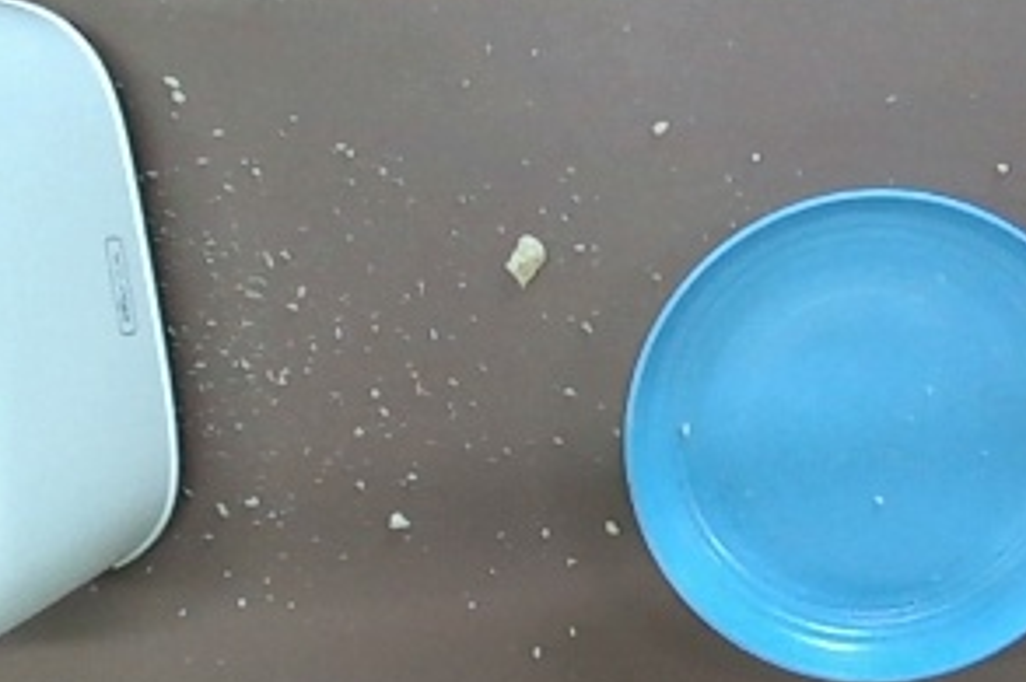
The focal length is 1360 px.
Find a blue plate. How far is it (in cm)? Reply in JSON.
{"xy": [880, 435], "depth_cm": 54.9}
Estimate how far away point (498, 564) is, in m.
0.565
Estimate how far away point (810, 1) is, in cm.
53.1
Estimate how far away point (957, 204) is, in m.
0.520
